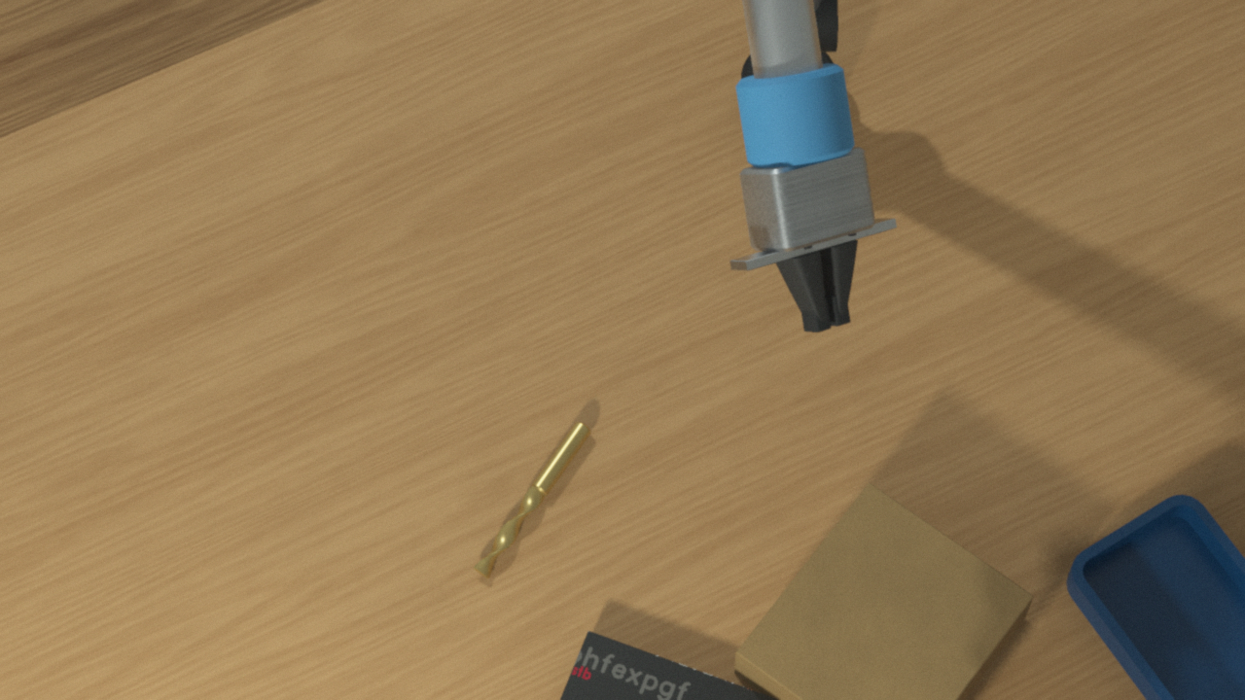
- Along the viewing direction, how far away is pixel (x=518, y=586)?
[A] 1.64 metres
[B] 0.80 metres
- A
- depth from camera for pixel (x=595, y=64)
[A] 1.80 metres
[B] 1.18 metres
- A
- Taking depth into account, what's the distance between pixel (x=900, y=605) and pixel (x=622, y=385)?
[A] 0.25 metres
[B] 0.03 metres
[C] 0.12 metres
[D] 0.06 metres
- A
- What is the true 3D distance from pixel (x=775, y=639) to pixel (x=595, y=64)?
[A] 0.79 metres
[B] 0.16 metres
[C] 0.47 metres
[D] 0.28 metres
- C
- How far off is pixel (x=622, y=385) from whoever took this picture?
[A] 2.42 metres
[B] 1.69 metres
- B
